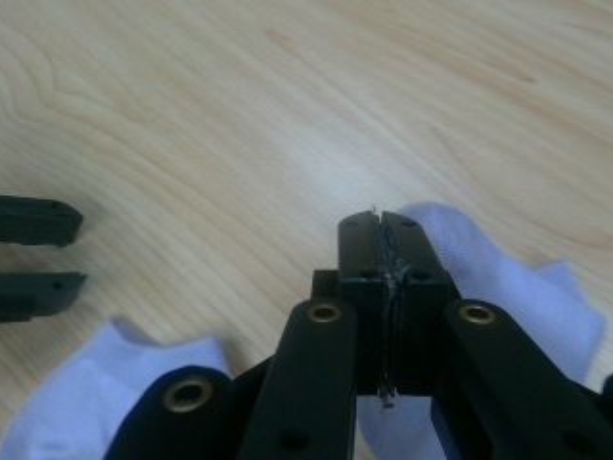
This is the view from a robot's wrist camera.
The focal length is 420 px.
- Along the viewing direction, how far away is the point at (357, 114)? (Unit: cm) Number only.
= 21.8
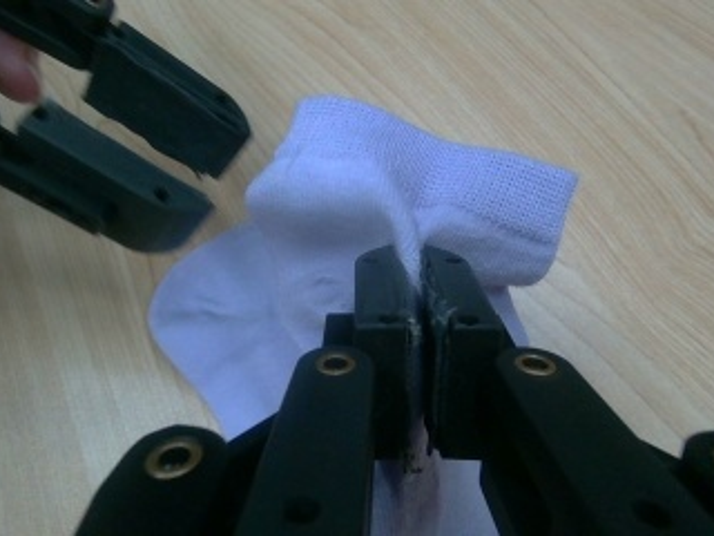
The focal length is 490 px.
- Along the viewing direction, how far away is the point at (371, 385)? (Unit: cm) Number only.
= 6.6
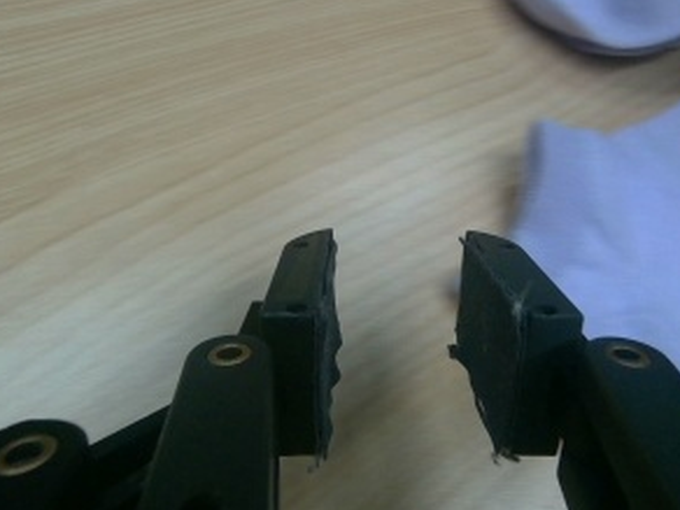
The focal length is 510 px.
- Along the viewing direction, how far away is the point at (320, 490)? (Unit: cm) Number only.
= 11.0
